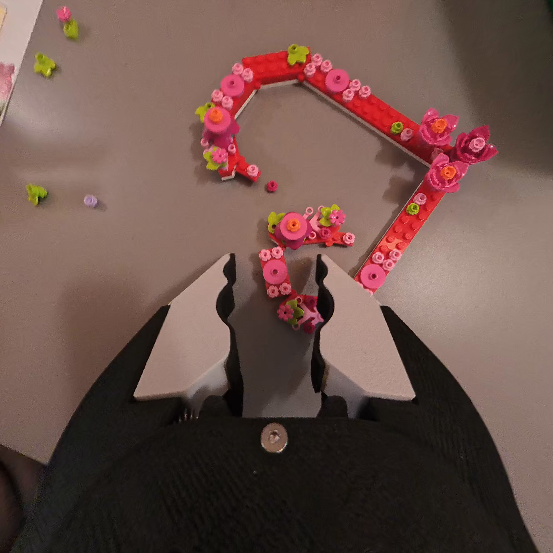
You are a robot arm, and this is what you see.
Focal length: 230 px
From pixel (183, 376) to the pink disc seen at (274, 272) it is 9.7 centimetres.
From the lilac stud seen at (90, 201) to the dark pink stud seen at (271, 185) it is 13.0 centimetres.
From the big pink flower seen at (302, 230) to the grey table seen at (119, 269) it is 13.3 centimetres.
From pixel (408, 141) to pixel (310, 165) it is 6.7 centimetres.
